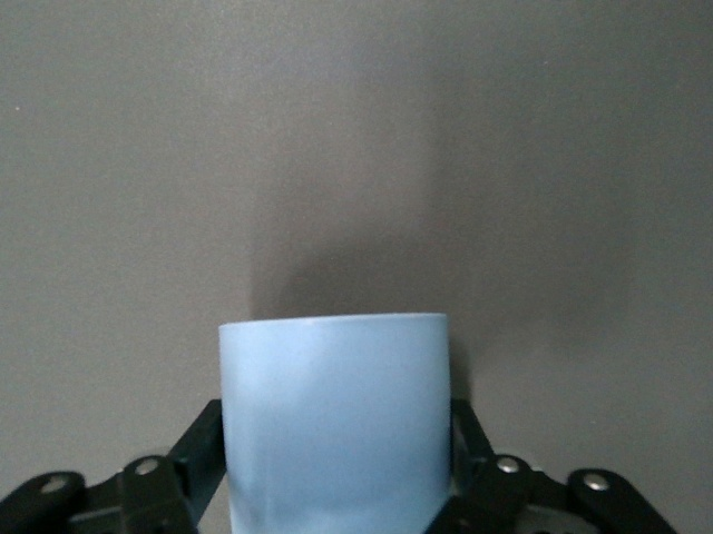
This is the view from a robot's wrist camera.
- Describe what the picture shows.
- A smooth, light blue cup-like object is between the two black fingers of a gripper, against a plain grey surface with soft shadows.
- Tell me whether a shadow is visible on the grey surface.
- Yes, a shadow is visible on the grey surface.
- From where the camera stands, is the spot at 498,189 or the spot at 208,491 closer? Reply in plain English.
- It's the spot at 208,491.
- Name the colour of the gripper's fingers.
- The gripper's fingers are black.
